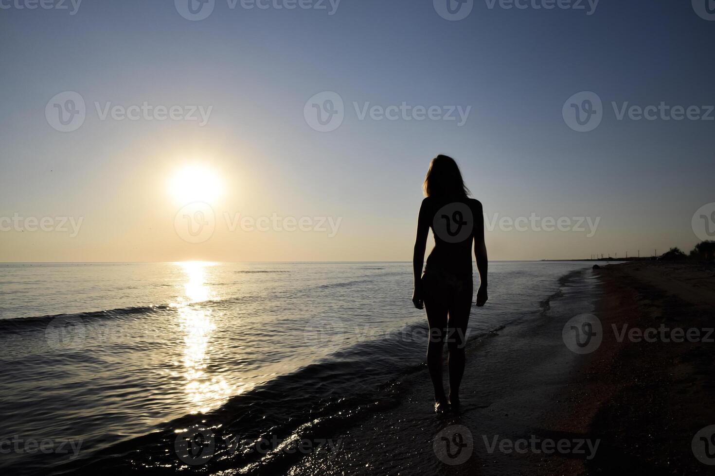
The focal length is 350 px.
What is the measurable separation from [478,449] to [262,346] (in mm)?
6367

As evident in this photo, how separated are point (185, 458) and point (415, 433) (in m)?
2.20

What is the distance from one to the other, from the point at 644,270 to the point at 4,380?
1730 inches

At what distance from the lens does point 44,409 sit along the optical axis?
15.7 feet

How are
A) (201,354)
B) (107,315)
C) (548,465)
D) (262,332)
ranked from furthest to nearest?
(107,315) → (262,332) → (201,354) → (548,465)

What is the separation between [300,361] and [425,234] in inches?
166

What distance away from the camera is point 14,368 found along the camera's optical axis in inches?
274

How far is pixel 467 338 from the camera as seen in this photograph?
8.23 meters

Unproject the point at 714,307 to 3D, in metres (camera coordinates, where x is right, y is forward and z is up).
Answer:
(9.14, 8.84, -1.79)

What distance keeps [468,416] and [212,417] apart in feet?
9.88

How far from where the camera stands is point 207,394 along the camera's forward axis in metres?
5.11

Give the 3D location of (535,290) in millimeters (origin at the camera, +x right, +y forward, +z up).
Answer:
(10983, 21344, -3230)

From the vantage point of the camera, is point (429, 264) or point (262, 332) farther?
point (262, 332)

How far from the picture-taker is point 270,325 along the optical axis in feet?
37.0

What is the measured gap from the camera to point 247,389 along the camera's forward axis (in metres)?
5.11

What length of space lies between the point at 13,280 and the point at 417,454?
151 feet

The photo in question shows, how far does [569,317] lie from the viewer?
10.5 m

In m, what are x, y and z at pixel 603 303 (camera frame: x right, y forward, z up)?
(9.57, 13.45, -2.57)

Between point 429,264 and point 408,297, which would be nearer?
point 429,264

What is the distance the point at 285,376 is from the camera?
5.64 m

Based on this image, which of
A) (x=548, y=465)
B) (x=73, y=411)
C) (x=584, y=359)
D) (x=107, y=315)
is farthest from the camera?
(x=107, y=315)

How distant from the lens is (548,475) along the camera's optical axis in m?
2.45

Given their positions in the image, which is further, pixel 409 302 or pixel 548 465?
pixel 409 302
